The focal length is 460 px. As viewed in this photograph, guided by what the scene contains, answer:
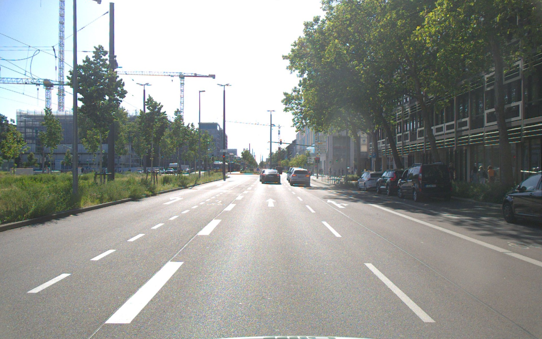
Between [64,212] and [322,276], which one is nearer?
[322,276]

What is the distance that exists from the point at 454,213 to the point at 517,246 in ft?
22.0

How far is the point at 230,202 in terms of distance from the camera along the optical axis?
1945 cm

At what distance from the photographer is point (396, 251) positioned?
28.0 ft

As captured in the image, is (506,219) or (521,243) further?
(506,219)

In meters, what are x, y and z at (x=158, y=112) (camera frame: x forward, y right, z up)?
(29.16, -7.48, 3.29)

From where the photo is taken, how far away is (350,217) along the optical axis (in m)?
14.3

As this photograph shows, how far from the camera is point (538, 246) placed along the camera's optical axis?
9.52 m

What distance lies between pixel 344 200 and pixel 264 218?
29.2 feet

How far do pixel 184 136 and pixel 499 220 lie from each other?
1156 inches

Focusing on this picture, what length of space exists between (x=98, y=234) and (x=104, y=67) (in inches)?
479

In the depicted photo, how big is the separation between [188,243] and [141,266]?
6.47 ft

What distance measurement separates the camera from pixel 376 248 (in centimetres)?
878

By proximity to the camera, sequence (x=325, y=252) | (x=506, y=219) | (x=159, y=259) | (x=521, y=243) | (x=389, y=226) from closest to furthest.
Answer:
1. (x=159, y=259)
2. (x=325, y=252)
3. (x=521, y=243)
4. (x=389, y=226)
5. (x=506, y=219)

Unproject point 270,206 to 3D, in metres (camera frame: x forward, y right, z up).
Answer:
(17.47, -0.20, -1.47)

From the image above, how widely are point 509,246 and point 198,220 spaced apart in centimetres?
771

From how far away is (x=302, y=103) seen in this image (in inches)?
1777

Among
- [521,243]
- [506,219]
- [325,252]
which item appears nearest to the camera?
[325,252]

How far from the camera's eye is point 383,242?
9.51 m

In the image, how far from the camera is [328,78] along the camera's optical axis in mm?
32258

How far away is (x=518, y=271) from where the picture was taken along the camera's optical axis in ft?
22.9

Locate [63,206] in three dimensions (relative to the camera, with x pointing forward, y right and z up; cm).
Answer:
(1333, -620, -111)

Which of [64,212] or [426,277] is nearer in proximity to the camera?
[426,277]
